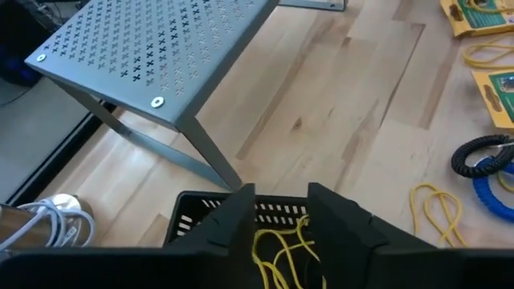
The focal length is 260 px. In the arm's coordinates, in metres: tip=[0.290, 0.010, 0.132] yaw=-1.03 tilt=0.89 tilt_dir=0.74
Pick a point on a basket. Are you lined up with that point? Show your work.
Basket: at (279, 209)
Where the gripper would land if it went straight down: (308, 245)
Error right in the image: about -0.022 m
Error up in the image: about 0.026 m
Image right, in the arm's axes = (cos(yaw), sin(yaw)) = (cos(-1.03), sin(-1.03)) = (0.515, -0.857)
Image up, in the arm's axes = (-sin(yaw), cos(yaw)) = (0.857, 0.515)
Move = error right * image right + error up * image up = -0.022 * (0.515, -0.857) + 0.026 * (0.857, 0.515) = (0.011, 0.032) m
Goal = tip + move = (0.290, 0.010) + (0.011, 0.032) = (0.301, 0.042) m
Distance to move = sqrt(0.011^2 + 0.032^2) = 0.034 m
Lined up (within 0.02 m)? 0.034 >= 0.02, so no
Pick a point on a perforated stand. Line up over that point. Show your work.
Perforated stand: at (141, 53)
Where the gripper would land if it went straight down: (308, 245)
Error right in the image: about -0.113 m
Error up in the image: about 0.133 m
Image right, in the arm's axes = (cos(yaw), sin(yaw)) = (cos(-1.03), sin(-1.03)) = (0.515, -0.857)
Image up, in the arm's axes = (-sin(yaw), cos(yaw)) = (0.857, 0.515)
Move = error right * image right + error up * image up = -0.113 * (0.515, -0.857) + 0.133 * (0.857, 0.515) = (0.056, 0.165) m
Goal = tip + move = (0.290, 0.010) + (0.056, 0.165) = (0.346, 0.175) m
Distance to move = sqrt(0.056^2 + 0.165^2) = 0.174 m
Lined up to begin with (within 0.02 m)? 0.174 >= 0.02, so no
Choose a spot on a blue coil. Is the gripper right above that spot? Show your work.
Blue coil: at (493, 204)
Where the gripper would land if it went straight down: (308, 245)
Error right in the image: about 0.150 m
Error up in the image: about 0.025 m
Image right, in the arm's axes = (cos(yaw), sin(yaw)) = (cos(-1.03), sin(-1.03)) = (0.515, -0.857)
Image up, in the arm's axes = (-sin(yaw), cos(yaw)) = (0.857, 0.515)
Move = error right * image right + error up * image up = 0.150 * (0.515, -0.857) + 0.025 * (0.857, 0.515) = (0.099, -0.116) m
Goal = tip + move = (0.290, 0.010) + (0.099, -0.116) = (0.389, -0.106) m
Distance to move = sqrt(0.099^2 + (-0.116)^2) = 0.153 m
Lined up (within 0.02 m)? 0.153 >= 0.02, so no
